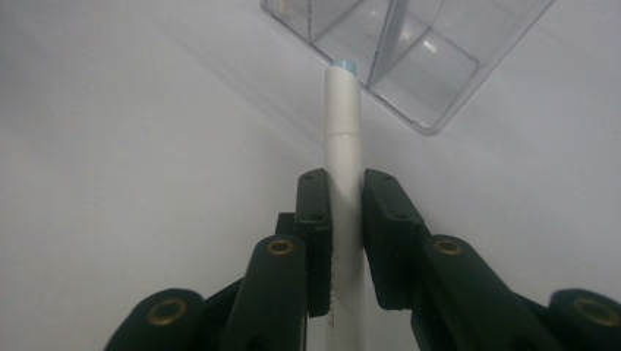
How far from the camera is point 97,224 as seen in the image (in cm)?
14.4

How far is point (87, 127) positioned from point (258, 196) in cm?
9.5

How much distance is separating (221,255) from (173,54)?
0.372 ft

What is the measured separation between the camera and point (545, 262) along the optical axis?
0.14m

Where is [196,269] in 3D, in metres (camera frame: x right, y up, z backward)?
(-0.050, -0.041, -0.139)

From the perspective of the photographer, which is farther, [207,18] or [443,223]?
[207,18]

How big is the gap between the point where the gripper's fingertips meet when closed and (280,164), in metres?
0.05

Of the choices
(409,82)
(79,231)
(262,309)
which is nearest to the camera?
(262,309)

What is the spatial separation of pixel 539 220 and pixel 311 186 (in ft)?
0.41

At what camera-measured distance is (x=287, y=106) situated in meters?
0.17

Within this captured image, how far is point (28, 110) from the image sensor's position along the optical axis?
0.16 m

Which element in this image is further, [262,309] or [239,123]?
[239,123]

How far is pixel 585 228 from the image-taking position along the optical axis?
14.8 centimetres

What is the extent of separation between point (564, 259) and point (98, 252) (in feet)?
0.69

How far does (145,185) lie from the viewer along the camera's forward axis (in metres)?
0.15

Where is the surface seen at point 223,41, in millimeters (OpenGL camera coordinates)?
(-49, 75, -178)

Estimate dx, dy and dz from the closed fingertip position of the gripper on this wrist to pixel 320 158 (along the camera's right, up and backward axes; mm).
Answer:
(-4, 15, -44)

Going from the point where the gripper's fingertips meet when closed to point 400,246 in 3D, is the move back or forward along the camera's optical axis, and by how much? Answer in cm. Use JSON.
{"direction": "back", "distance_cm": 4.0}

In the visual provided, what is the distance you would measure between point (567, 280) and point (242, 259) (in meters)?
0.14

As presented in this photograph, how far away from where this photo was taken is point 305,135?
0.16 metres

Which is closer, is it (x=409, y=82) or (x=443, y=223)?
(x=443, y=223)

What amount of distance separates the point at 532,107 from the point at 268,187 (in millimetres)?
145

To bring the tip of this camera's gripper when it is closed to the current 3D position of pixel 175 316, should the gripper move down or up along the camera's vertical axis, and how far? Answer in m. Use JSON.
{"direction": "down", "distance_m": 0.017}

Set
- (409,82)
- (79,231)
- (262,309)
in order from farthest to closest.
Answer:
(409,82) → (79,231) → (262,309)

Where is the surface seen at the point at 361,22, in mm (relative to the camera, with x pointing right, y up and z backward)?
(29, 89, -184)

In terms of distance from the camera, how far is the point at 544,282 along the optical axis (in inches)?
5.51

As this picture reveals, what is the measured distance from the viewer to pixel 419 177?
0.507 ft
